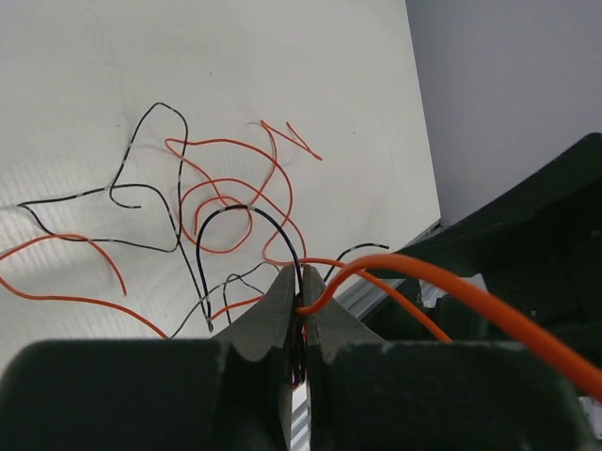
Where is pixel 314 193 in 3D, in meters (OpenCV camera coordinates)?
(0.013, -0.044, 0.421)

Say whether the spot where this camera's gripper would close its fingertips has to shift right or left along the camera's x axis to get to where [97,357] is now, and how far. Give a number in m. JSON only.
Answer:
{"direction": "left", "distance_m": 0.017}

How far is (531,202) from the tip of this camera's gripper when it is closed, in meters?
0.115

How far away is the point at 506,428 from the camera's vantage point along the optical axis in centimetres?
2.8

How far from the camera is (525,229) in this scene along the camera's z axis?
0.578ft

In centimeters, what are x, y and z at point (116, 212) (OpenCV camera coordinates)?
(-13.4, -1.3, 26.2)

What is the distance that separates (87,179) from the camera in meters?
0.249

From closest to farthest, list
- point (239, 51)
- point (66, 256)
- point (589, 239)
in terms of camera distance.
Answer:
point (589, 239)
point (66, 256)
point (239, 51)

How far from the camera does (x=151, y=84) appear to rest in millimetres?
284

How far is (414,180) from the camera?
605 mm

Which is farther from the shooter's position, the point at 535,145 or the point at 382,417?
the point at 535,145

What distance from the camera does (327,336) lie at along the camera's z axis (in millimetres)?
79

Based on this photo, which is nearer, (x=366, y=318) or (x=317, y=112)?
(x=317, y=112)

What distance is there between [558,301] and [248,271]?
245 millimetres

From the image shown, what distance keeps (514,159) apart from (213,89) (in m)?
0.534

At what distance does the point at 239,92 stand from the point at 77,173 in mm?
164

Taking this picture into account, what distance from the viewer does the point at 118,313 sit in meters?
0.261

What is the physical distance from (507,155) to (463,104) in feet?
0.386

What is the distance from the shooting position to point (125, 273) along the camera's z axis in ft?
0.871

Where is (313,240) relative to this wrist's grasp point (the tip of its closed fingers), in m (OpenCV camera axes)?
(0.013, -0.007, 0.268)

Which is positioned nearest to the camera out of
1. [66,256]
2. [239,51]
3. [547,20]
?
[66,256]

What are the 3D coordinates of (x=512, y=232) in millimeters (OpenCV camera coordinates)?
(102, 1, 178)

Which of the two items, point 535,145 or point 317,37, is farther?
point 535,145

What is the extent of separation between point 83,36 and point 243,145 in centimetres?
14.6

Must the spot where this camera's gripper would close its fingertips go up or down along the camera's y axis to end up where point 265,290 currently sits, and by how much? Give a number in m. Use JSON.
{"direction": "down", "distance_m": 0.041}

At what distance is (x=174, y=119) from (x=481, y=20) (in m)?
0.556

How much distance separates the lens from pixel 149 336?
277 millimetres
